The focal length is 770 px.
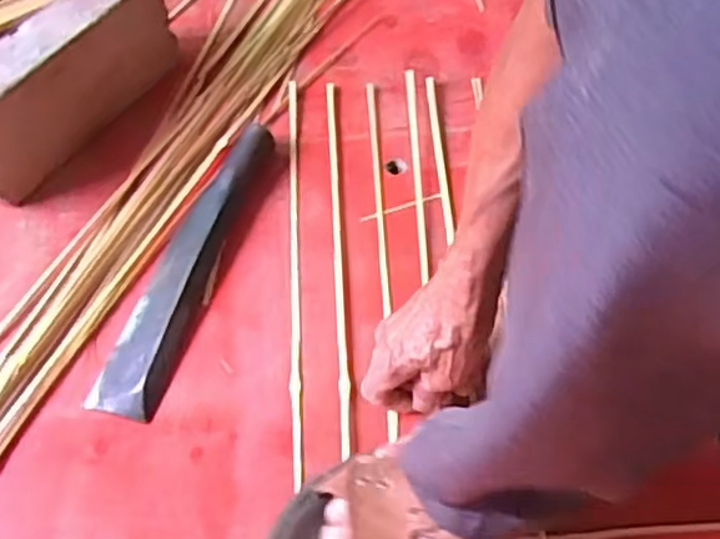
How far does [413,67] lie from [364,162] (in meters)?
0.12

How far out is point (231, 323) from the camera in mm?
634

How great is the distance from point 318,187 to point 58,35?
0.25 m

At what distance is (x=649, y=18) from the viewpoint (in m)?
0.12

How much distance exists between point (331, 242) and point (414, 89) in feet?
0.60

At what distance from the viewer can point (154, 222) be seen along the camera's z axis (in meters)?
0.67

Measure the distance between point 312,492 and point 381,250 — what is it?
0.807 feet

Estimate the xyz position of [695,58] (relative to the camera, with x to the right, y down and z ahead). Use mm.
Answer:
(50, -32, 116)

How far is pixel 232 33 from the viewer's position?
0.79 metres

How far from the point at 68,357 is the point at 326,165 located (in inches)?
10.97

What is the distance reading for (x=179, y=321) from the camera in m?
0.62

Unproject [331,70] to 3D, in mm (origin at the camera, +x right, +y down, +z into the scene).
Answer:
(-28, -197, 763)

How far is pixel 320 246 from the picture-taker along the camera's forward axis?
2.208 ft

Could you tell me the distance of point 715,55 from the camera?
0.11 m

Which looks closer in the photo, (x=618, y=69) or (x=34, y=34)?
(x=618, y=69)

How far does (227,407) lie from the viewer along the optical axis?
0.60 metres

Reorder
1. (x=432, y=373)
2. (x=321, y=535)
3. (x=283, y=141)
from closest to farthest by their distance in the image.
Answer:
(x=321, y=535) < (x=432, y=373) < (x=283, y=141)

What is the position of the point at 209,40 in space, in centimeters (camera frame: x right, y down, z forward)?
(-15.4, -23.3, 78.4)

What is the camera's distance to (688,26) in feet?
0.38

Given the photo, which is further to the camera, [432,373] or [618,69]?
[432,373]

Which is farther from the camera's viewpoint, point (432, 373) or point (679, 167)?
point (432, 373)

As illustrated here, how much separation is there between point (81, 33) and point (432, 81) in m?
0.32

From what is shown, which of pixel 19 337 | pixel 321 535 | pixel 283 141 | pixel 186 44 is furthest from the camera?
pixel 186 44
